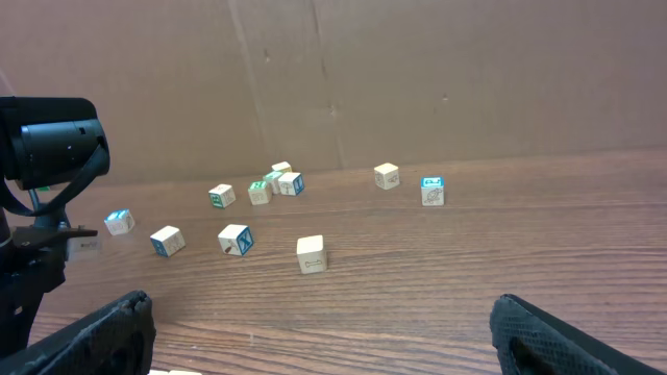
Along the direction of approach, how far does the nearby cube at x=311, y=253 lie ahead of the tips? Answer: The nearby cube at x=311, y=253: 0.249 m.
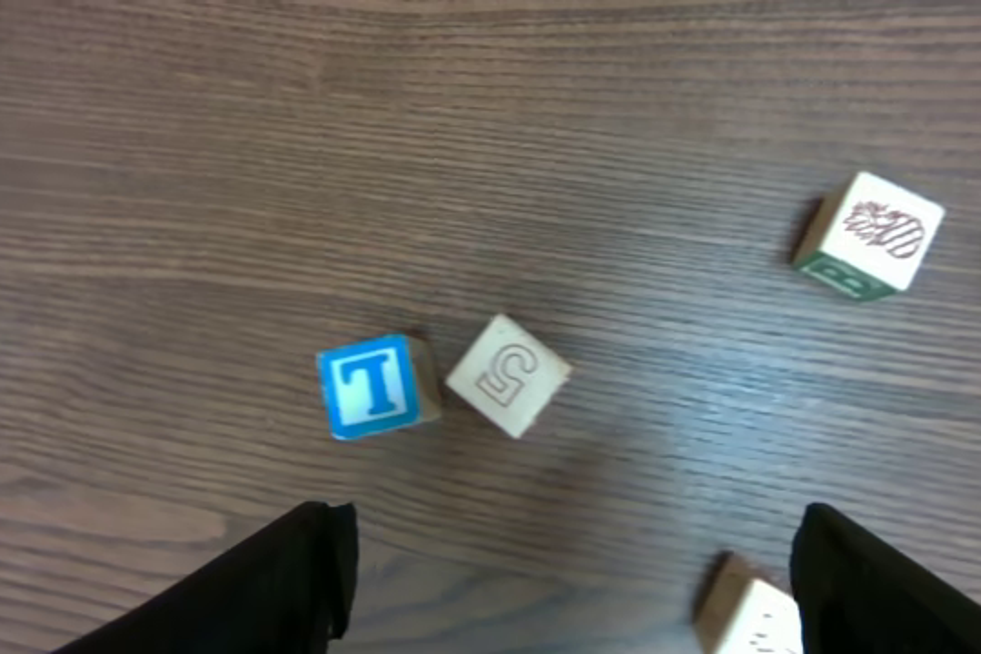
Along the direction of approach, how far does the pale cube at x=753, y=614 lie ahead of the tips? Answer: The pale cube at x=753, y=614: 0.058 m.
